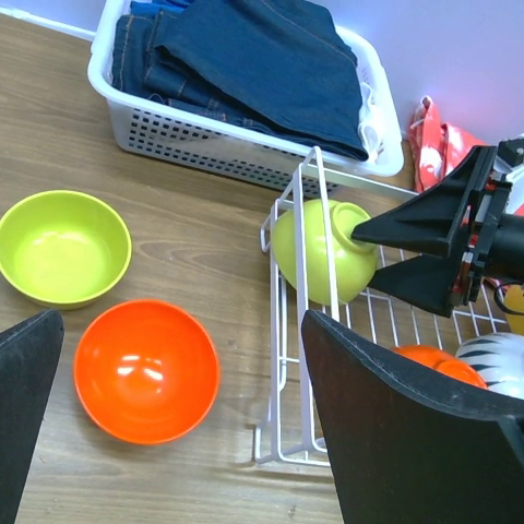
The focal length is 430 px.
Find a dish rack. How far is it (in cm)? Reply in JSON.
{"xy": [289, 388], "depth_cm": 41.2}
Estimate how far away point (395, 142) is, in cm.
47.9
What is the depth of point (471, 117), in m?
0.671
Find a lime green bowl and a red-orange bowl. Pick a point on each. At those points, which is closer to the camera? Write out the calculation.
Lime green bowl: pixel (61, 245), depth ~ 40.3 cm
Red-orange bowl: pixel (146, 370), depth ~ 35.7 cm
Depths: 35.7 < 40.3
Answer: red-orange bowl
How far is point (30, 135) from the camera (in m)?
0.475
